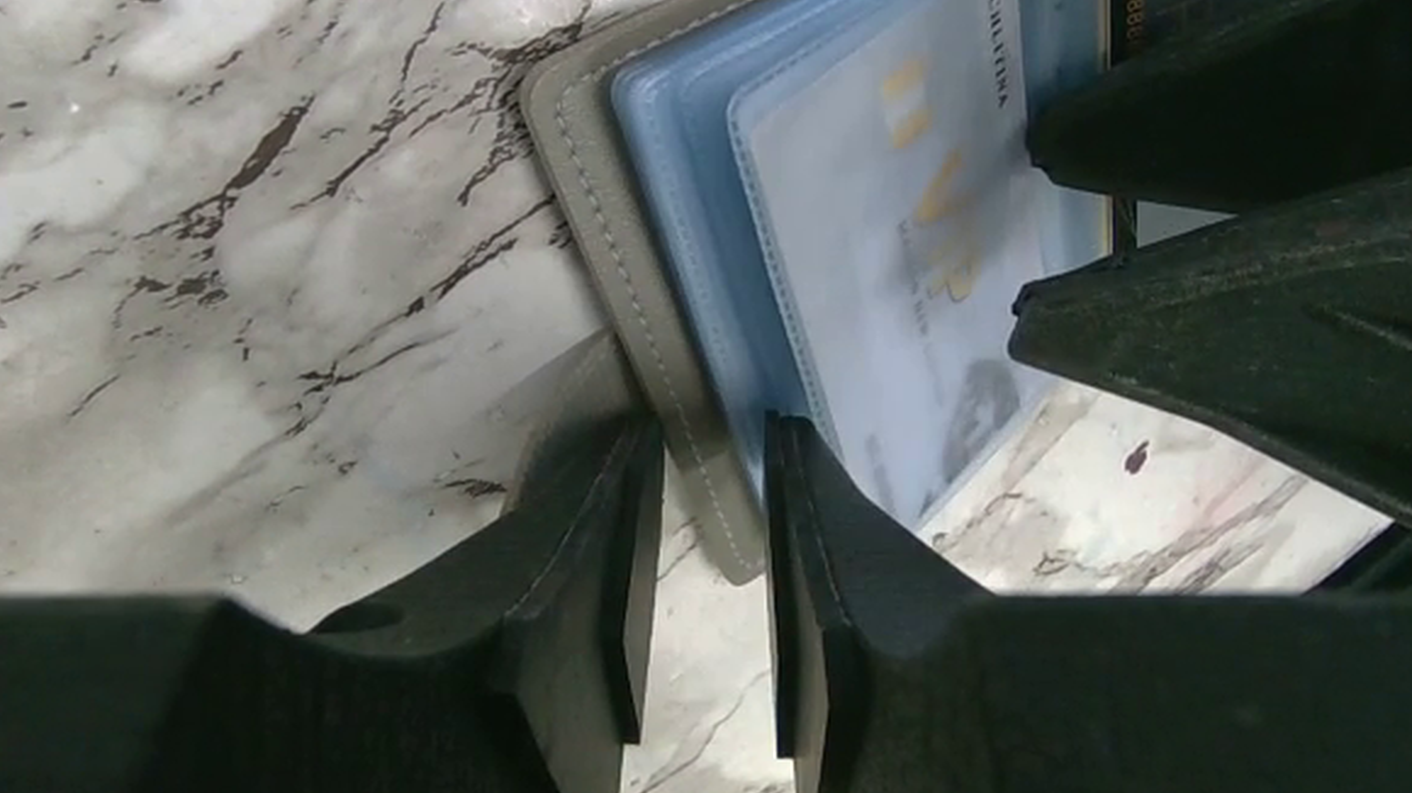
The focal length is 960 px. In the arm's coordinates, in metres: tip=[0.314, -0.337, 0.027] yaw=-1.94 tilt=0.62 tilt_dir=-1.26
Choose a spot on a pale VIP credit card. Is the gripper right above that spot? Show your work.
Pale VIP credit card: at (889, 181)
Where the gripper would land: (699, 422)
Offset right in the picture ≈ 0.028 m
Offset up in the picture ≈ 0.039 m
Picture right, in the arm's axes = (cos(yaw), sin(yaw)) = (cos(-1.94), sin(-1.94)) = (-0.361, -0.933)
Picture up, in the arm's axes = (-sin(yaw), cos(yaw)) = (0.933, -0.361)
Move = offset right × picture right + offset up × picture up = 0.028 × (-0.361, -0.933) + 0.039 × (0.933, -0.361) = (0.026, -0.040) m
New position = tip + move = (0.314, -0.337) + (0.026, -0.040) = (0.340, -0.377) m
Length of the move = √(0.026² + (-0.040)²) = 0.048 m
Lined up (within 0.02 m)? 0.048 ≥ 0.02, so no
